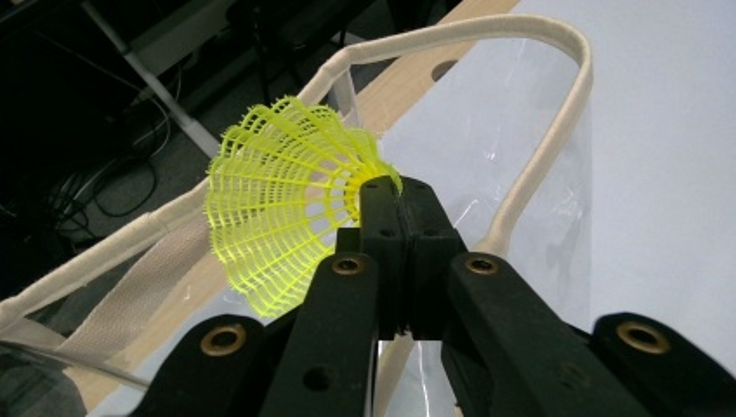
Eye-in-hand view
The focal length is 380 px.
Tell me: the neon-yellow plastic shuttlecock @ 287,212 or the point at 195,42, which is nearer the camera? the neon-yellow plastic shuttlecock @ 287,212
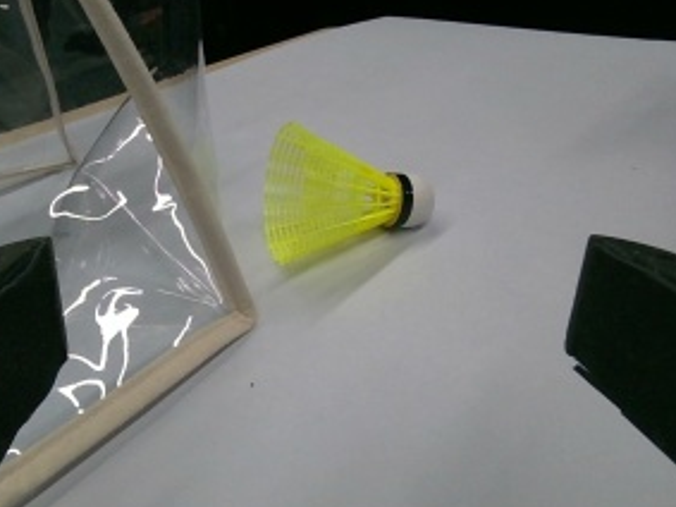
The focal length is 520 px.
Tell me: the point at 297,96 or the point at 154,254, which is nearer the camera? the point at 154,254
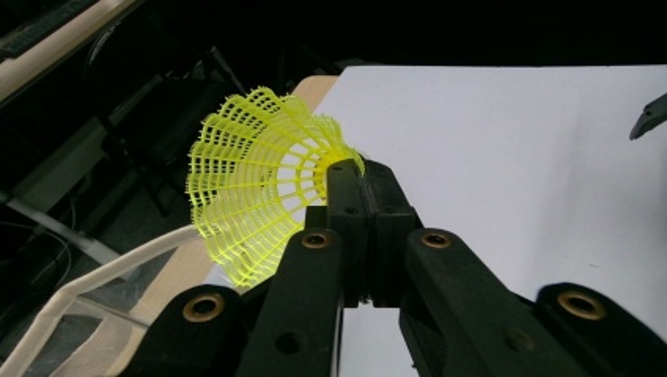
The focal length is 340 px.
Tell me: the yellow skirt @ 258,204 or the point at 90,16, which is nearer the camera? the yellow skirt @ 258,204
